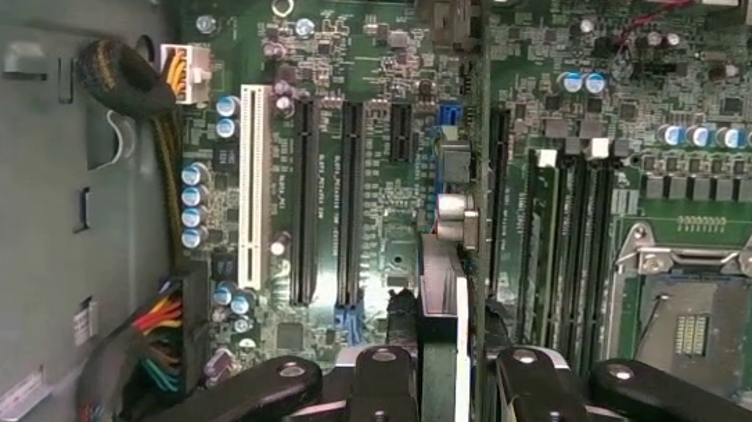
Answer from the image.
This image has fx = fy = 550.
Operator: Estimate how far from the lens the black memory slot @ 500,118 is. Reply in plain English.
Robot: The estimated depth of the black memory slot @ 500,118 from the camera is 22.9 centimetres.
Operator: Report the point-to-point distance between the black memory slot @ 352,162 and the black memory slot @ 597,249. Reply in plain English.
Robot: The real-world distance between the black memory slot @ 352,162 and the black memory slot @ 597,249 is approximately 11.4 centimetres.
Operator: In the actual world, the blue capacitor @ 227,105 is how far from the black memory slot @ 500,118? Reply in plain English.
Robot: From the blue capacitor @ 227,105 to the black memory slot @ 500,118 it is 11.4 centimetres.
